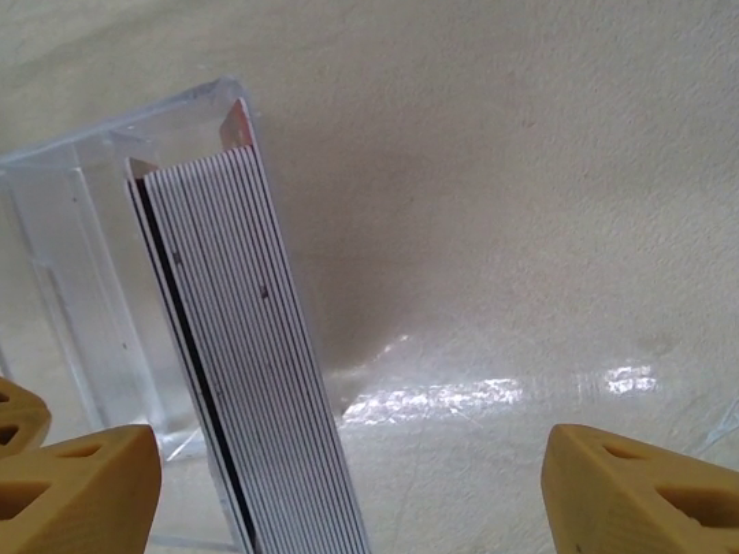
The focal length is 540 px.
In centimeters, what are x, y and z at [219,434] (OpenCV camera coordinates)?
(-2.6, 2.7, 9.2)

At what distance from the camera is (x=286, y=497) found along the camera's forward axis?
9.5cm

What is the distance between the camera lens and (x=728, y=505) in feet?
0.240

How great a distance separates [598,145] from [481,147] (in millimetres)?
31

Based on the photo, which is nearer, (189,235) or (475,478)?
(189,235)

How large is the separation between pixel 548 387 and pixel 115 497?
0.415 ft

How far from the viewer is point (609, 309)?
15.7 cm

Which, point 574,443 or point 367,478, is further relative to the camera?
point 367,478

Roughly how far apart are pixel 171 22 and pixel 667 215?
150 millimetres

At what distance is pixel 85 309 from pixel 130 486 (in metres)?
0.120

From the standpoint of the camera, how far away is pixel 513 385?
0.168 metres

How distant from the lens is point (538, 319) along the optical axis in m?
0.161

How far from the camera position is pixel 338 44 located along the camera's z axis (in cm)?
14.8

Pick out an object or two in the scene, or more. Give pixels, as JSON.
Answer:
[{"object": "clear case", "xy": [63, 272]}]

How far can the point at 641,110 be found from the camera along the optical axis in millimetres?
141

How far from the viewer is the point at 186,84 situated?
6.19 inches

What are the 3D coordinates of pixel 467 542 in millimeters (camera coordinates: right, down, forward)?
(33, 90, 186)
